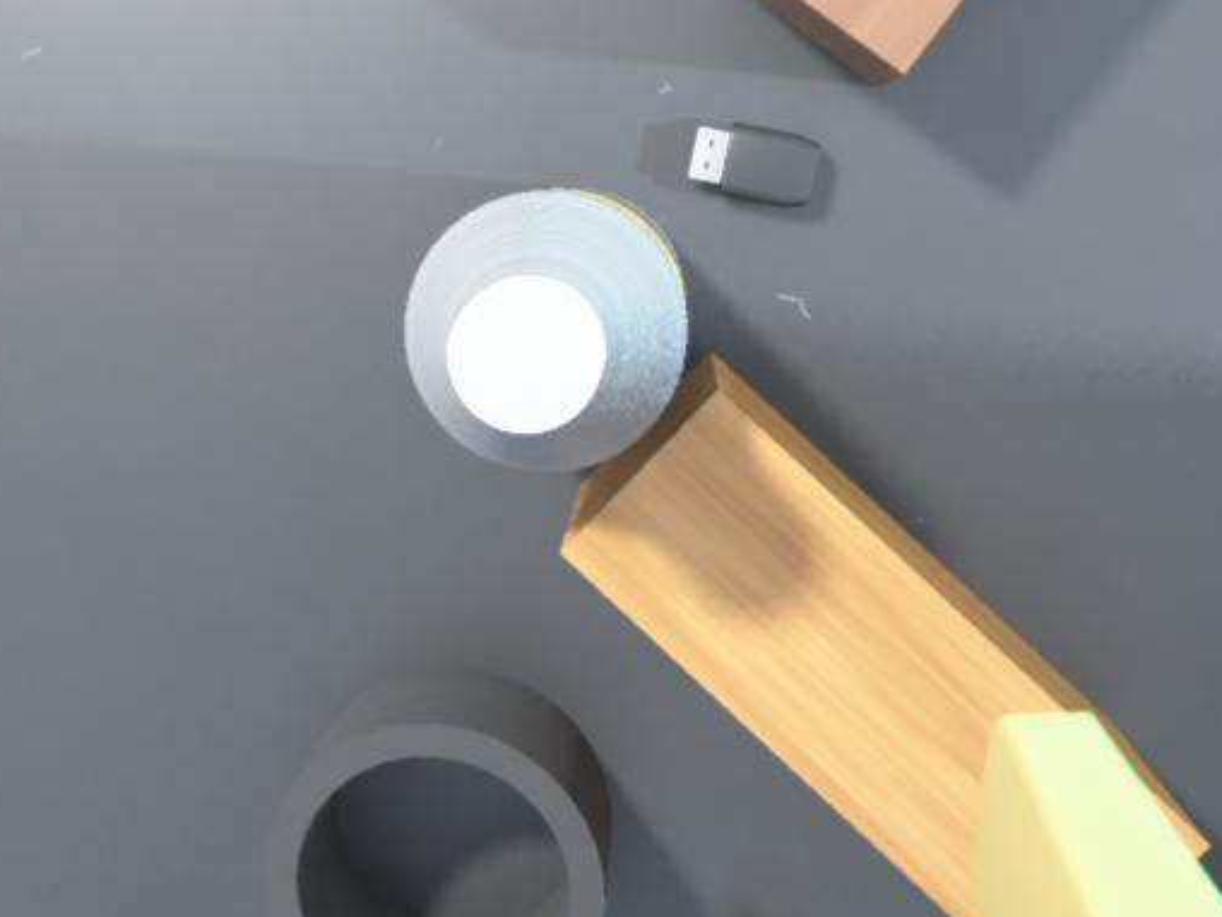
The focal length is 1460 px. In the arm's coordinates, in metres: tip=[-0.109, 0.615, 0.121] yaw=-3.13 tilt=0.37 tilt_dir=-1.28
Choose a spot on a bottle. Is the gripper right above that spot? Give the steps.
Bottle: pixel (547, 330)
Spot straight below the gripper: (581, 386)
Gap right in the picture ≈ -0.006 m
Gap up in the picture ≈ 0.011 m
Picture right, in the arm's axes = (cos(yaw), sin(yaw)) = (cos(-3.13), sin(-3.13)) = (-1.000, -0.012)
Picture up, in the arm's axes = (-sin(yaw), cos(yaw)) = (0.012, -1.000)
Move = gap right * picture right + gap up * picture up = -0.006 * (-1.000, -0.012) + 0.011 * (0.012, -1.000) = (0.006, -0.011) m
New position = tip + move = (-0.109, 0.615) + (0.006, -0.011) = (-0.103, 0.604) m
Length of the move = sqrt(0.006^2 + (-0.011)^2) = 0.013 m
Lined up (within 0.02 m)? 0.013 < 0.02, so yes
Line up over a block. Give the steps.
Block: pixel (821, 624)
Spot straight below the gripper: (581, 386)
Gap right in the picture ≈ 0.051 m
Gap up in the picture ≈ -0.067 m
Picture right, in the arm's axes = (cos(yaw), sin(yaw)) = (cos(-3.13), sin(-3.13)) = (-1.000, -0.012)
Picture up, in the arm's axes = (-sin(yaw), cos(yaw)) = (0.012, -1.000)
Move = gap right * picture right + gap up * picture up = 0.051 * (-1.000, -0.012) + (-0.067) * (0.012, -1.000) = (-0.052, 0.066) m
New position = tip + move = (-0.109, 0.615) + (-0.052, 0.066) = (-0.161, 0.681) m
Length of the move = sqrt((-0.052)^2 + 0.066^2) = 0.084 m
Already lined up (within 0.02 m)? 0.084 >= 0.02, so no
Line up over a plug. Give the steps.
Plug: pixel (756, 164)
Spot straight below the gripper: (581, 386)
Gap right in the picture ≈ 0.041 m
Gap up in the picture ≈ 0.042 m
Picture right, in the arm's axes = (cos(yaw), sin(yaw)) = (cos(-3.13), sin(-3.13)) = (-1.000, -0.012)
Picture up, in the arm's axes = (-sin(yaw), cos(yaw)) = (0.012, -1.000)
Move = gap right * picture right + gap up * picture up = 0.041 * (-1.000, -0.012) + 0.042 * (0.012, -1.000) = (-0.040, -0.042) m
New position = tip + move = (-0.109, 0.615) + (-0.040, -0.042) = (-0.149, 0.573) m
Length of the move = sqrt((-0.040)^2 + (-0.042)^2) = 0.058 m
Already lined up (within 0.02 m)? 0.058 >= 0.02, so no
